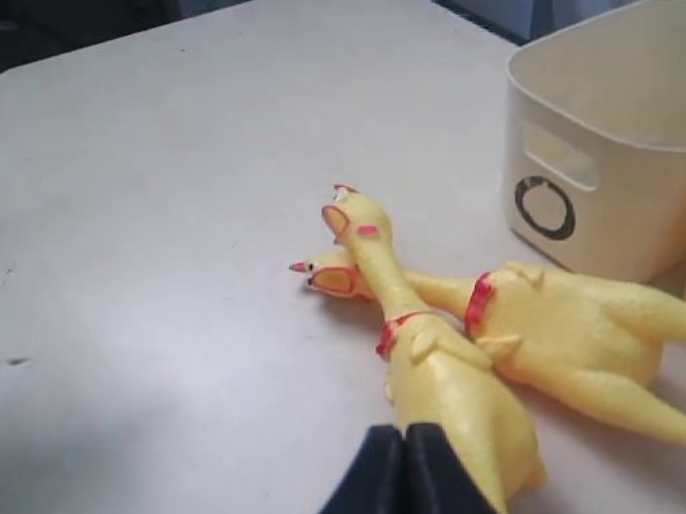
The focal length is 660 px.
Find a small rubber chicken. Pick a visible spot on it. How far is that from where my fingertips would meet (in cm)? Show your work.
Where the fingertips would meet: pixel (401, 471), depth ≈ 12.0 cm
Small rubber chicken: pixel (577, 337), depth ≈ 42.5 cm
Forward = object depth − fingertip depth = 42.5 − 12.0 = 30.5 cm
Right of the fingertips ≈ 11.1 cm
Down from the fingertips ≈ -0.5 cm
Total distance = √(forward² + right² + down²) = √(30.5² + 11.1² + (-0.5)²) = 32.5 cm
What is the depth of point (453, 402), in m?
0.362
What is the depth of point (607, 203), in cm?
47.4
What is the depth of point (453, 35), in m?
0.883
